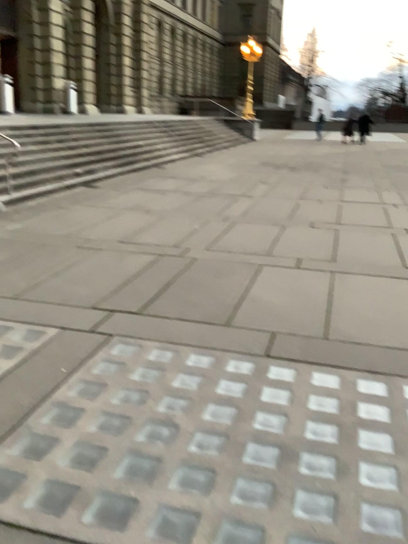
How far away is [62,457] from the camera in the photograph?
238cm

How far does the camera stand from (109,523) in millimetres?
2015

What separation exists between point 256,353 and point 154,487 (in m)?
1.35

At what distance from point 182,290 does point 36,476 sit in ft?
8.07

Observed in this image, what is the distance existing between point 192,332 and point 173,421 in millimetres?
1111

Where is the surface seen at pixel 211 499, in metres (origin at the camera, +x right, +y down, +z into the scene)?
(0.03, 0.96, 2.15)

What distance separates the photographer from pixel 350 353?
11.2ft

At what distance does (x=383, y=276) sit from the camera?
16.1ft

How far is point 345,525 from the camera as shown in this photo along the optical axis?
2.04m

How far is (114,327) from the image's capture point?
3.77 m

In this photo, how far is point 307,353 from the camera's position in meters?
3.41

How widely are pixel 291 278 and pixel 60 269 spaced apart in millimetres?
2260

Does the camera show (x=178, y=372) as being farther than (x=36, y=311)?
No

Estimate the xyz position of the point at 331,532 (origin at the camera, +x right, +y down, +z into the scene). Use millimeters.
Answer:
(499, 1022, 1998)

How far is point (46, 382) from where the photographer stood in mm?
2984

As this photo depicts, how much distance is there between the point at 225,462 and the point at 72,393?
101 cm

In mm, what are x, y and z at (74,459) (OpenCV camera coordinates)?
(-602, 875, 2370)

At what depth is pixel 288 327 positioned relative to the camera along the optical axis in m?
3.84

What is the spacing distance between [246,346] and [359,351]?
2.52ft
